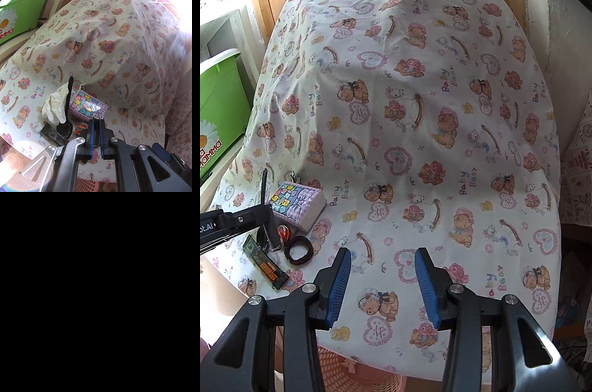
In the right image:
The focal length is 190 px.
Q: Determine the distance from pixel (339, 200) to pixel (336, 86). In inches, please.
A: 5.7 inches or so.
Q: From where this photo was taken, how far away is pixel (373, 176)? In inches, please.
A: I'd estimate 9.3 inches.
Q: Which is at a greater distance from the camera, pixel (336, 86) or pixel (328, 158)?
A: Pixel (328, 158) is deeper.
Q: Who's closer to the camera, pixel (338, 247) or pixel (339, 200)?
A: Should be pixel (338, 247).
